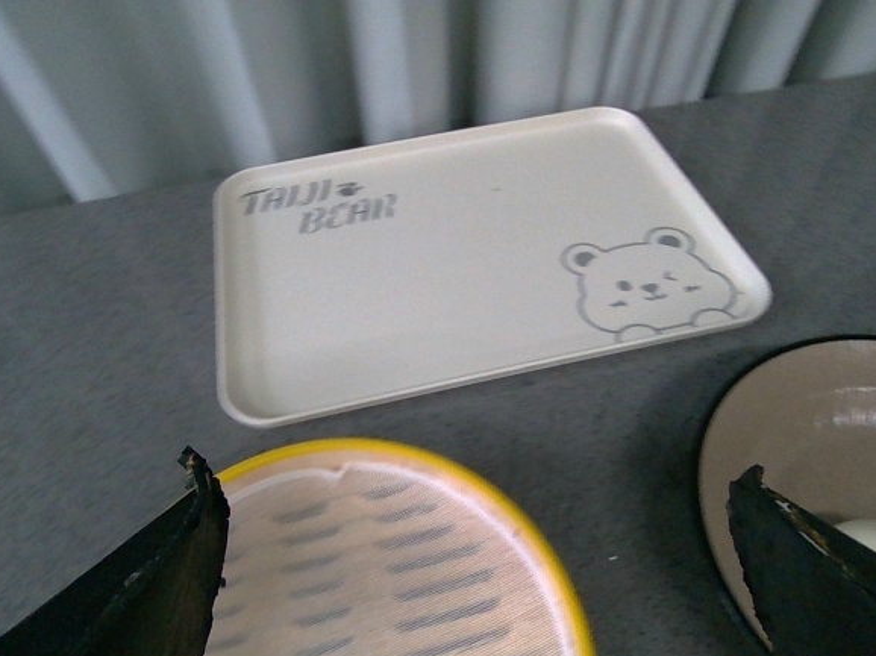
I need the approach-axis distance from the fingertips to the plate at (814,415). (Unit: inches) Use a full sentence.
The forward offset of the plate at (814,415) from the gripper's fingertips along the gripper's pointing direction is 7.8 in.
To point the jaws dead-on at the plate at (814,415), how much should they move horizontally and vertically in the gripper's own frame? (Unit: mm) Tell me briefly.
Move 212 mm right and 118 mm down.
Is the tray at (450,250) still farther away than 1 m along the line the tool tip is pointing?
No
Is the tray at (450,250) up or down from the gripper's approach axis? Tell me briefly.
Go down.
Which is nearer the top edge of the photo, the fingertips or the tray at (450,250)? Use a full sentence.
The tray at (450,250) is closer to the top edge than the fingertips.
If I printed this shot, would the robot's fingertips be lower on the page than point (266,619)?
No.
